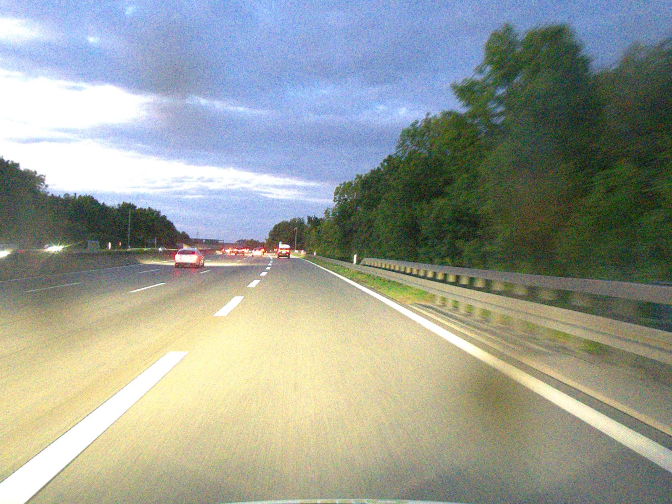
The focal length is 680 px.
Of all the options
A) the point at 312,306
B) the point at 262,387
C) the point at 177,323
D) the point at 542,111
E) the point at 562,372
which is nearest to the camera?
the point at 262,387

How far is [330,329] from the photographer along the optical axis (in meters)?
13.2

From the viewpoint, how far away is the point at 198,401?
6847mm

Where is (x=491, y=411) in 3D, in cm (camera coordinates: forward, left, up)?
(655, -149, -146)

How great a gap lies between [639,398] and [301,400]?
3395 mm

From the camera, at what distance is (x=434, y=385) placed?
7.85m

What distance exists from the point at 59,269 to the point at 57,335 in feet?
94.4

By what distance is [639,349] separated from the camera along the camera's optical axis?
7.55 m

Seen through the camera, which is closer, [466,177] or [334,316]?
[334,316]

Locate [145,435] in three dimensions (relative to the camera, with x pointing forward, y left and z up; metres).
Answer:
(5.61, 1.58, -1.46)

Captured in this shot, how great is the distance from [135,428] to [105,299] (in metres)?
15.1

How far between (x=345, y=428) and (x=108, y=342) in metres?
6.32

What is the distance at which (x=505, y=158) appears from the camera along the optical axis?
72.8 feet

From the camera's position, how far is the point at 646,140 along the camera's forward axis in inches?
713

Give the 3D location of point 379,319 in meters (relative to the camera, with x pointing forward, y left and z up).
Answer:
(15.26, -0.96, -1.44)

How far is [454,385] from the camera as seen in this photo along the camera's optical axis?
788cm

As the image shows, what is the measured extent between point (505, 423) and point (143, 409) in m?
3.41

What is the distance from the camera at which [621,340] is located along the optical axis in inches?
314

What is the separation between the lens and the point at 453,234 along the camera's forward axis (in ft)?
106

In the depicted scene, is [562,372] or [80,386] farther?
[562,372]

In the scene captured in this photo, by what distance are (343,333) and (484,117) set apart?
16.4 meters

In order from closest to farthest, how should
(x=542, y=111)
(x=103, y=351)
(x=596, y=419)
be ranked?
1. (x=596, y=419)
2. (x=103, y=351)
3. (x=542, y=111)

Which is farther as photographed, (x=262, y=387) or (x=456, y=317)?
(x=456, y=317)
